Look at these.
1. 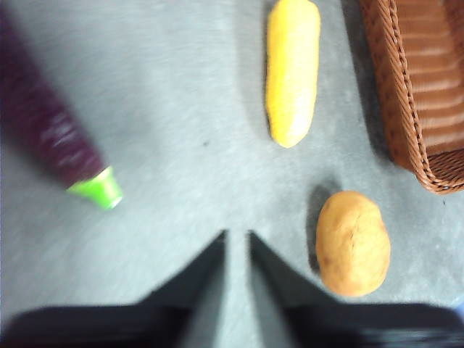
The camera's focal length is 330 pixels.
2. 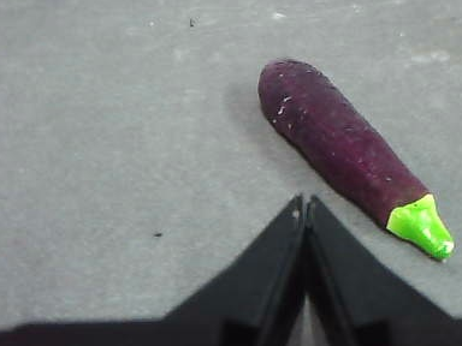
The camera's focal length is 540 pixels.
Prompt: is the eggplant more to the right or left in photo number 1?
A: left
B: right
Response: A

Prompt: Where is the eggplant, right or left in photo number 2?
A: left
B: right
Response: B

